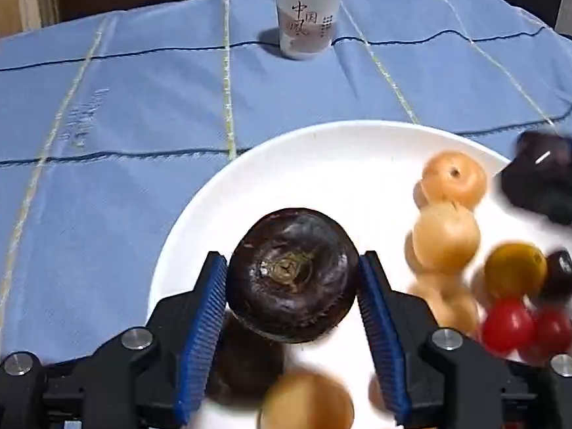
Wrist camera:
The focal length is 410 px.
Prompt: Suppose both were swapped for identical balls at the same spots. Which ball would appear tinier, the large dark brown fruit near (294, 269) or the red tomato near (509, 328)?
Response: the red tomato

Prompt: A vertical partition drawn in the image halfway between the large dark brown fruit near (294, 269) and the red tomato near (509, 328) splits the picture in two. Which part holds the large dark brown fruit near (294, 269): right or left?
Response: left

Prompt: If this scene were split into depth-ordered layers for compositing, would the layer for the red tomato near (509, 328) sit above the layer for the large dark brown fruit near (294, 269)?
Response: no

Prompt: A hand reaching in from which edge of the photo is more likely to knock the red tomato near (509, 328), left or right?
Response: right

